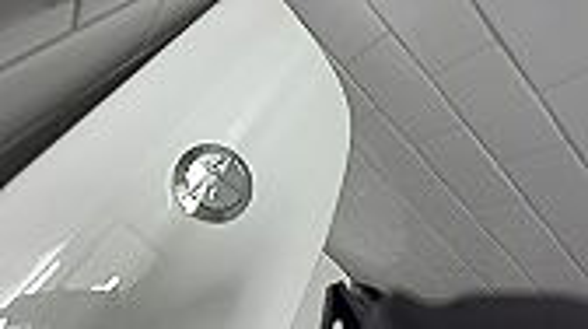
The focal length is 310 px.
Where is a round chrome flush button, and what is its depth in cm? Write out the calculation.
Position in the image: (211, 176)
Endpoints: (183, 155), (240, 212)
Size in the image = sqrt((240 - 183)^2 + (212 - 155)^2) = 81 px
Actual size ≈ 5.7 cm
Depth = focal length * actual size / size in the image = 310 * 5.7 / 81 = 21.8 cm
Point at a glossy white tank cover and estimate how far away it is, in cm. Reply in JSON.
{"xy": [141, 267], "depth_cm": 18.5}
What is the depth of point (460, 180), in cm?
45.3
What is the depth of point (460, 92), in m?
0.365
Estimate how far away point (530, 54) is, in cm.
30.9
